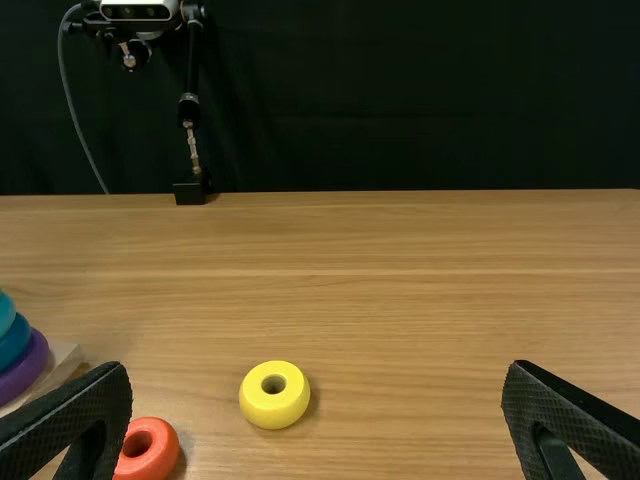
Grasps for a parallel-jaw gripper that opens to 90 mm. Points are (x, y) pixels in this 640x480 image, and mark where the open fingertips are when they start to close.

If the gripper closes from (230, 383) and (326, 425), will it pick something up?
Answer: Yes

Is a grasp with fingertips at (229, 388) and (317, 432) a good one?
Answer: Yes

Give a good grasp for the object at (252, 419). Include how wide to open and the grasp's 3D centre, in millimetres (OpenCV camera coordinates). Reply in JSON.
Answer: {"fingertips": [[226, 410], [325, 393]], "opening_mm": 70, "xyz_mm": [-26, 113, 274]}

